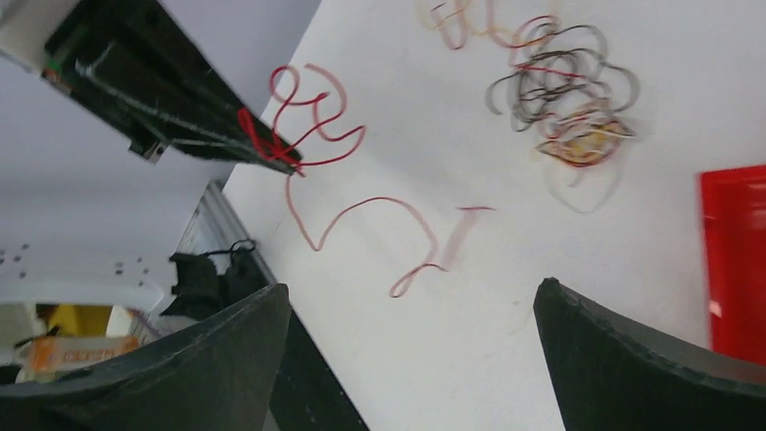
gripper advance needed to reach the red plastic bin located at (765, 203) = 5 inches.
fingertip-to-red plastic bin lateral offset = Right by 10 inches.
